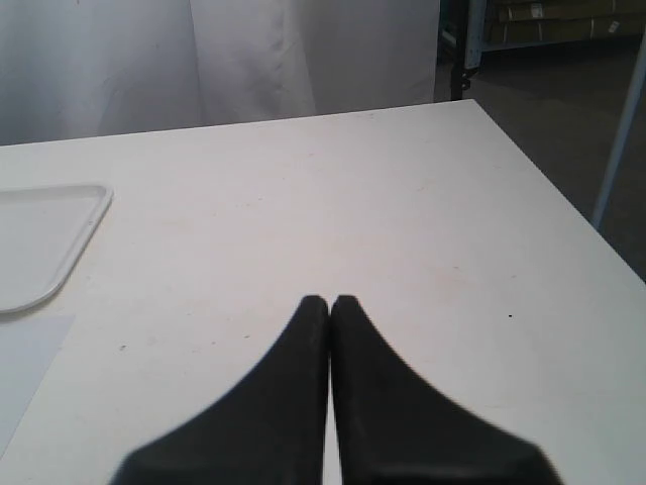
Looking at the image, how far left or right of the fingertips is the paper near (30, 341)? Round it. Answer: 21 cm to the left.
how much further forward from the fingertips to the paper near (30, 341)
Round it. Answer: 21 cm.
